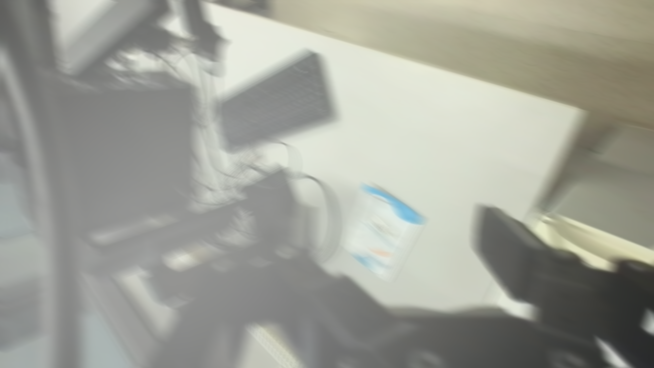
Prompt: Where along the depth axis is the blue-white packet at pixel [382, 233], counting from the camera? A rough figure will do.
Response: 809 millimeters.

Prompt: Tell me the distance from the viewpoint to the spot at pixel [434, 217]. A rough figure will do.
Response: 715 millimeters.

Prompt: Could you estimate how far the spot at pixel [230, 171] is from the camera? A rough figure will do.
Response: 1171 millimeters.

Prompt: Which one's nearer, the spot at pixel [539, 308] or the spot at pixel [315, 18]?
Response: The spot at pixel [539, 308].

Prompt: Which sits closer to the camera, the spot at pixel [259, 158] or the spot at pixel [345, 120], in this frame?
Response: The spot at pixel [345, 120].

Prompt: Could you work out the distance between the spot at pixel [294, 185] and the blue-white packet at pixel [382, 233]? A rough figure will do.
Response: 294 millimeters.

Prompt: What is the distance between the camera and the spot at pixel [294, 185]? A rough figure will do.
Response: 990 millimeters.

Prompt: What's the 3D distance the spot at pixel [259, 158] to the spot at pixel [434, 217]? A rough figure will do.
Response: 548 millimeters.

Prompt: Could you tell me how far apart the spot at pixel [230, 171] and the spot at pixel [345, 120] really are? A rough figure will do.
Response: 505 millimeters.

